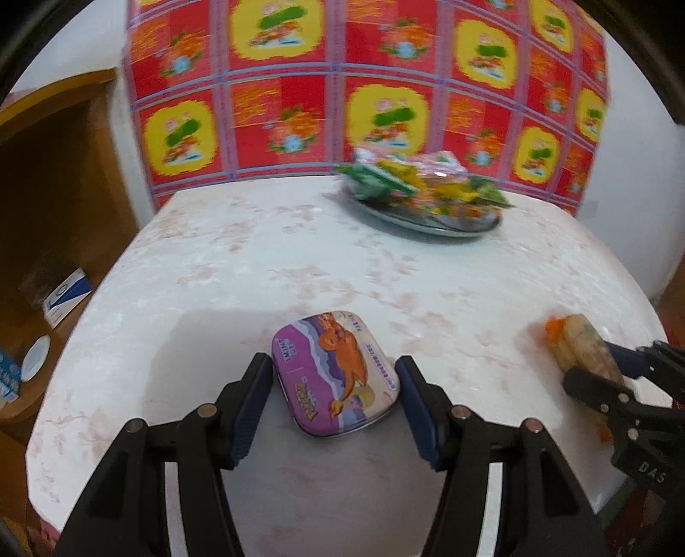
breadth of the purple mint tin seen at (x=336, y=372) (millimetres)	47
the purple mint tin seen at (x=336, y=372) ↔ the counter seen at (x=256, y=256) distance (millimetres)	121
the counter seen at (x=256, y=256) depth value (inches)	7.6
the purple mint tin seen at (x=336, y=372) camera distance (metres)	0.106
